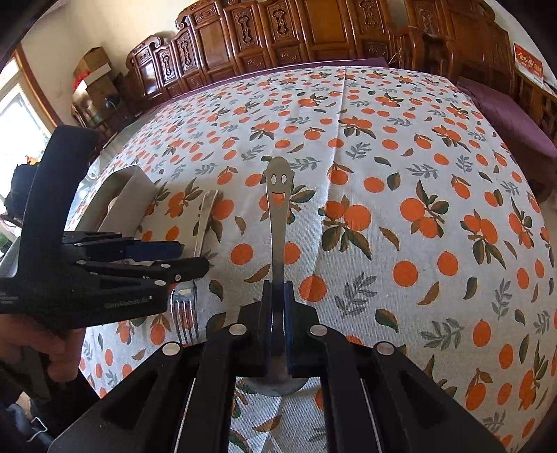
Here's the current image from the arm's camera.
> Please give distance of pixel column 367, row 128 from pixel column 144, row 288. Answer in mm. Digits only.
296
> distance from camera to the metal spoon located at column 276, row 209, in mm? Digits only.
128
> Okay, pixel column 306, row 89 versus pixel column 301, row 209: which one's closer to the camera?
pixel column 301, row 209
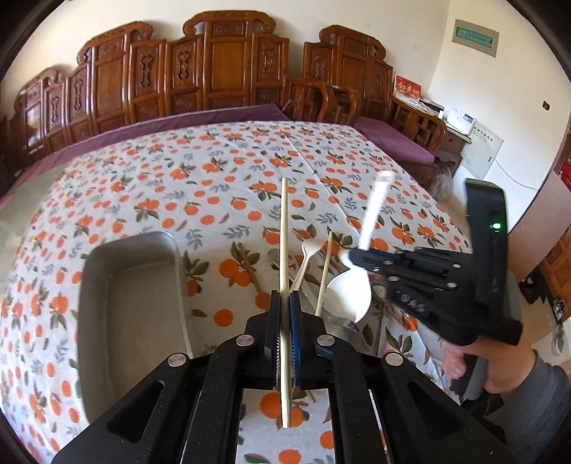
> Please give distance of pixel column 207, row 156 from pixel column 187, row 299. Answer in mm. Digits only.
339
> distance from camera to pixel column 463, row 159, in mm? Digits only.
1244
> Okay, pixel column 412, row 81 versus pixel column 187, row 299: which one's closer to the camera?
pixel column 187, row 299
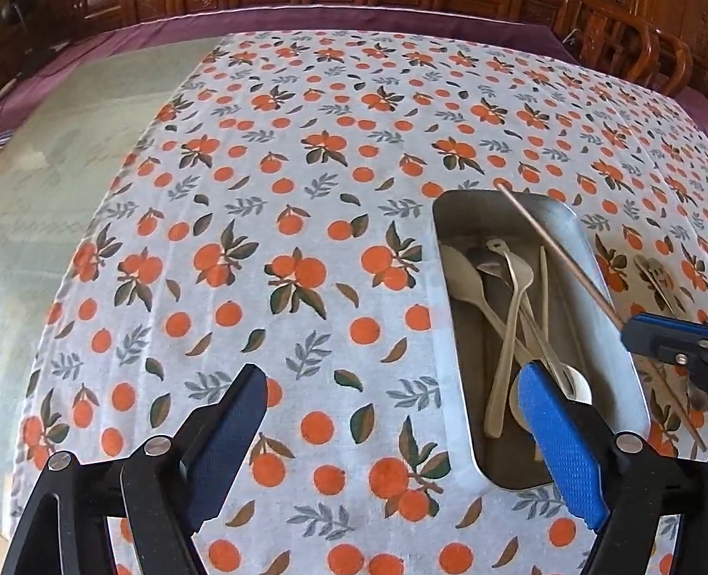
> Please give distance of the spoons located at column 510, row 335 from pixel column 217, row 556. Answer in mm. Digits only.
241
> distance from camera to the spoons located at column 510, row 335, in mm? Digits only.
241
> Okay, pixel column 630, row 470 versus pixel column 217, row 556: which one's closer to the camera?
pixel column 630, row 470
